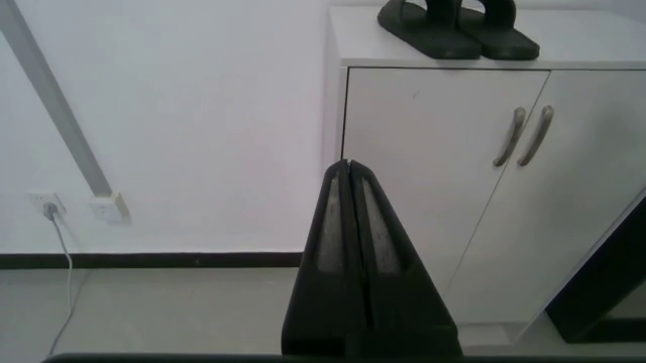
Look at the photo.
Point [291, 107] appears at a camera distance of 57.6 cm.
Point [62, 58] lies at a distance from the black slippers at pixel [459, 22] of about 58.4 cm.
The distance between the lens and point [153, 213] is 72.1 cm.
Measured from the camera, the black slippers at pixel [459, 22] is 36.6 cm away.
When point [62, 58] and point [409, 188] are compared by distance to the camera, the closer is point [409, 188].
